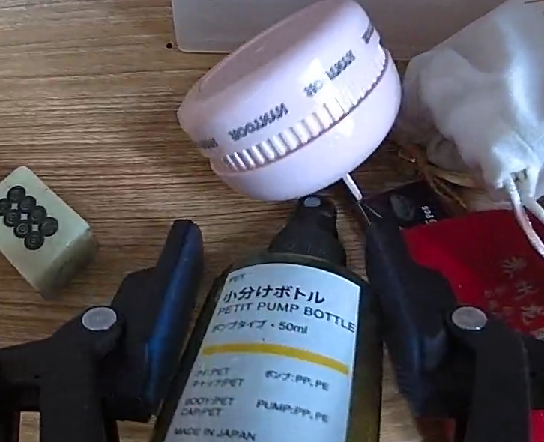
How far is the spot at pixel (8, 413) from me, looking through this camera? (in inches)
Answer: About 2.8 in.
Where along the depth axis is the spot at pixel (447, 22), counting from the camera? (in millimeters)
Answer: It's roughly 168 mm from the lens.
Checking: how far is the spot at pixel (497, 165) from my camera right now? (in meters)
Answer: It's about 0.100 m away.
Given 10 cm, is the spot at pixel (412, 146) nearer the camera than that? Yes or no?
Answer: No.
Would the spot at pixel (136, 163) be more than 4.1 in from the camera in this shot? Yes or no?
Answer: Yes.
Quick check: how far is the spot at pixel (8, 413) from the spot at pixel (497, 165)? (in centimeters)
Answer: ~11.7 cm
